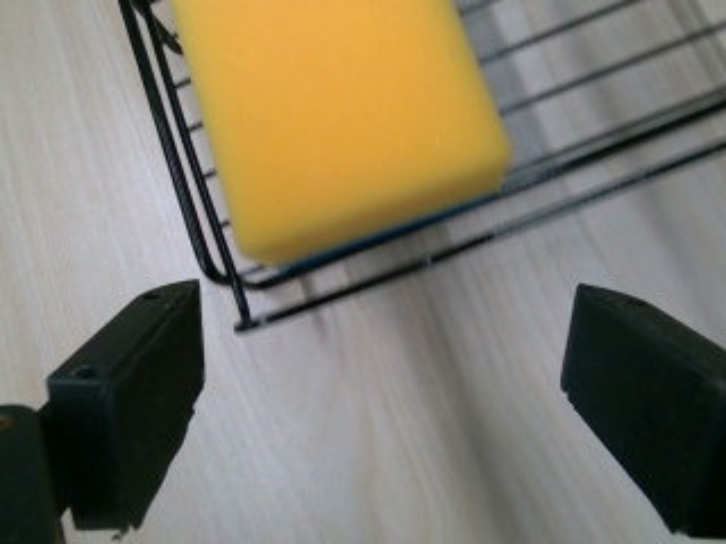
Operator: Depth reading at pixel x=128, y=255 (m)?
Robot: 0.19 m
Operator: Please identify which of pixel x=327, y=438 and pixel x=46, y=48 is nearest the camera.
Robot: pixel x=327, y=438
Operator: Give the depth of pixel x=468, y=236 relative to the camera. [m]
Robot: 0.18 m
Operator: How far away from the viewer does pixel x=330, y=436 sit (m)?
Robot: 0.18 m
